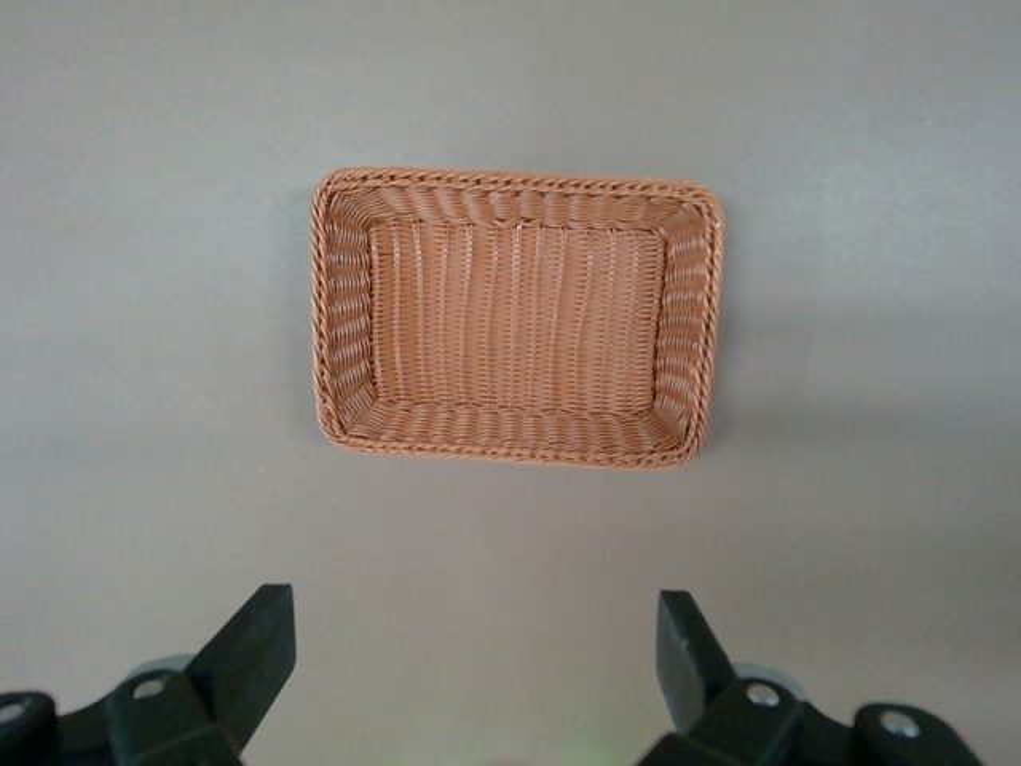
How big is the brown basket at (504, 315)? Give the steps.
Physical size ~ 34.3 cm
Opposite edges: (313, 306), (715, 327)
Apparent size = sqrt((715 - 313)**2 + (327 - 306)**2) = 403 px
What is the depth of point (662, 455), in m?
0.55
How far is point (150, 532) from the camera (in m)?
0.65
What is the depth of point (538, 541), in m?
0.63
